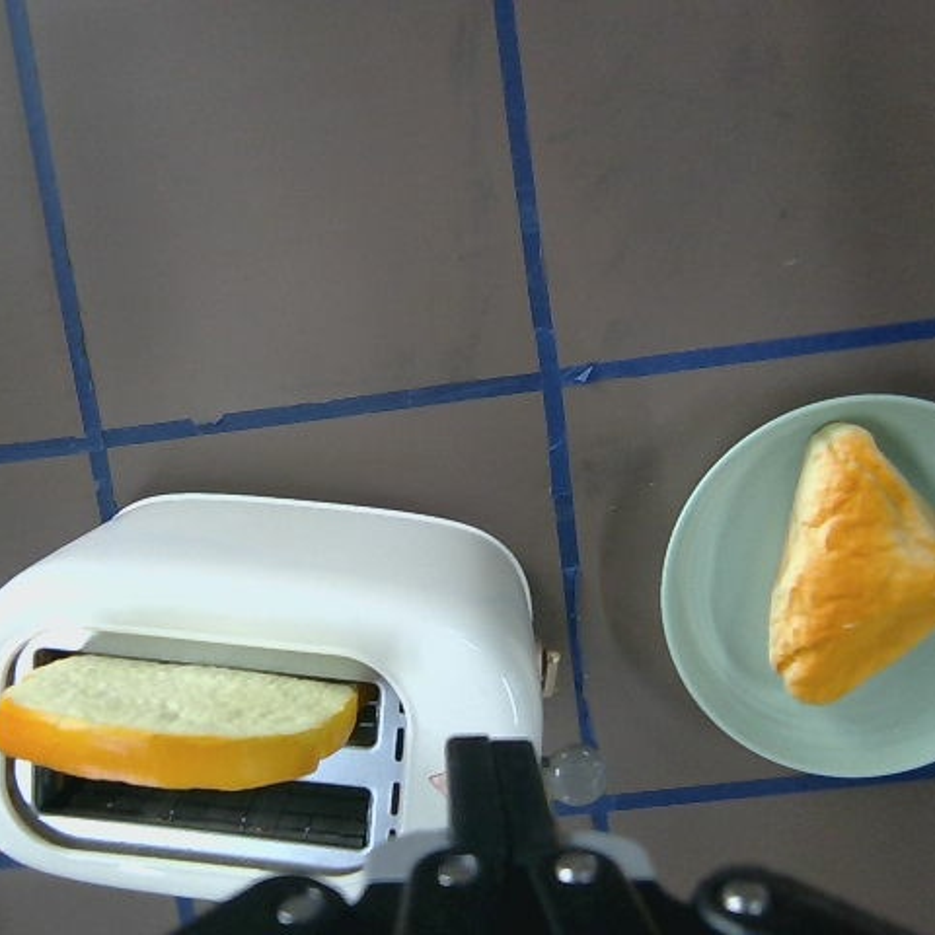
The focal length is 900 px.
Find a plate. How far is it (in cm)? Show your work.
Pixel: (711, 587)
Endpoints: (851, 396), (851, 776)
Span in the image = 776 − 396 = 380 px
True span ≈ 20.4 cm
Depth = focal length × true span ÷ span in the image = 900 × 20.4 ÷ 380 = 48.3 cm
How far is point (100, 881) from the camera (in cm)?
34.8
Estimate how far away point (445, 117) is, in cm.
45.1
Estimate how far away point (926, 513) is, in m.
0.441
